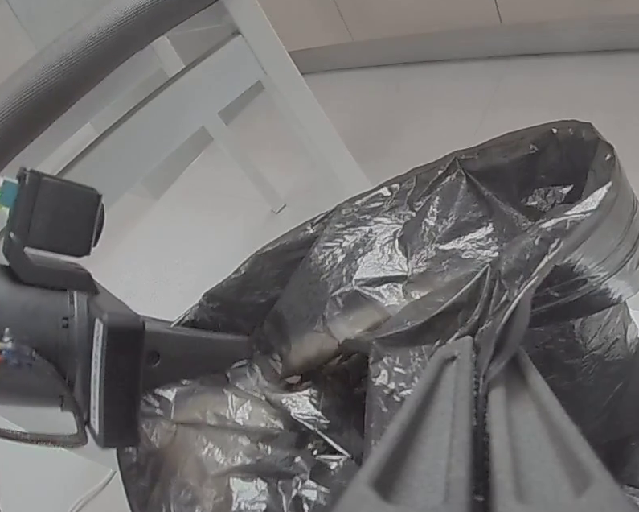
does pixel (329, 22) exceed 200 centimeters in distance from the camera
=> no
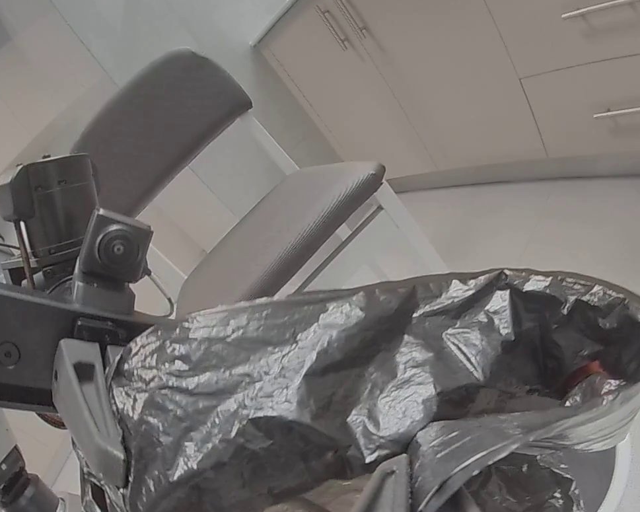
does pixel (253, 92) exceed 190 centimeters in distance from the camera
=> no
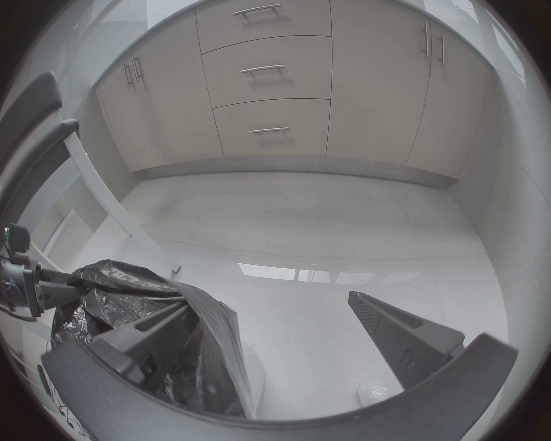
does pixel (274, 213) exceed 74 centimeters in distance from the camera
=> no
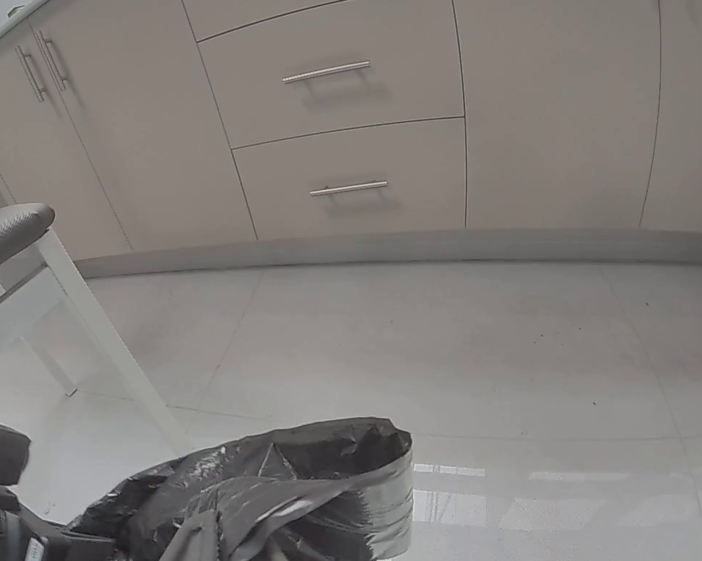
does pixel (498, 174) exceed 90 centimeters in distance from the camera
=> no
